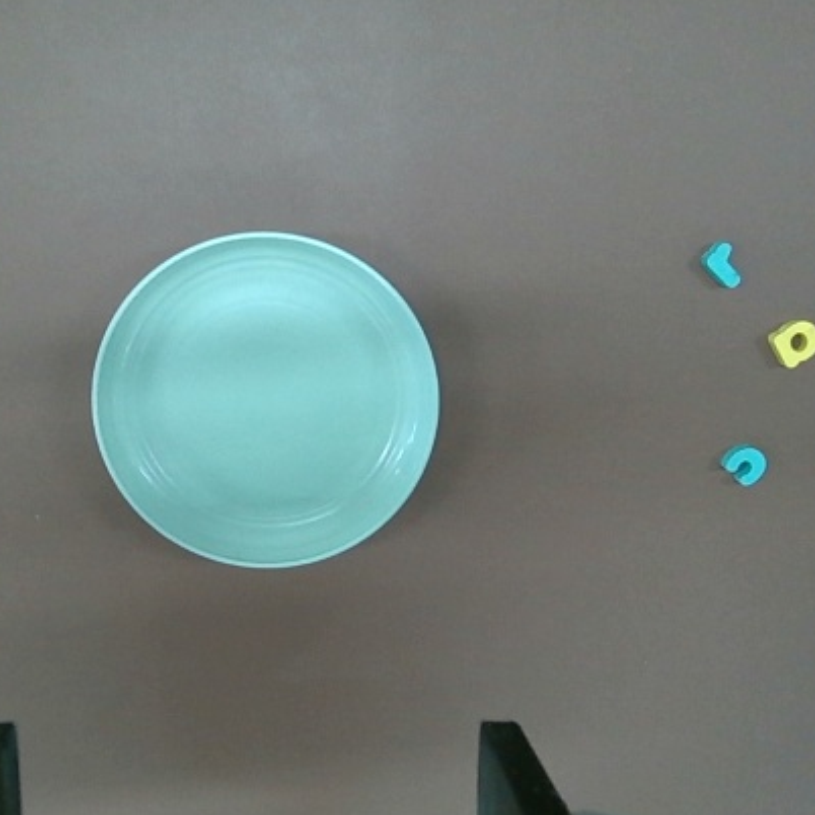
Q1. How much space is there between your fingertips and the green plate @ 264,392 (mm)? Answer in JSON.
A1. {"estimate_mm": 313}

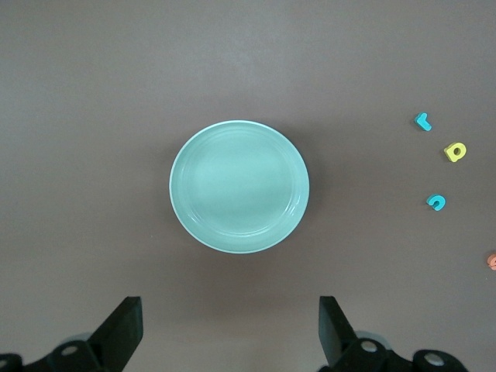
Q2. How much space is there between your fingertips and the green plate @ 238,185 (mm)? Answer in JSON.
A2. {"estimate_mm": 285}

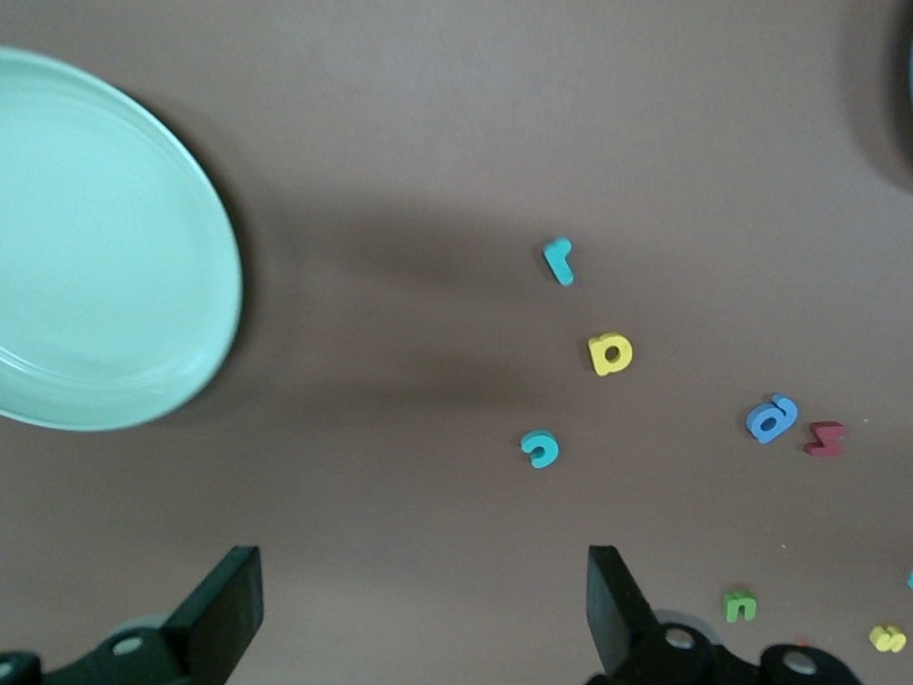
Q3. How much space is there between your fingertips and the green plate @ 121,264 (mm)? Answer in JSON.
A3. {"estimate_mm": 254}

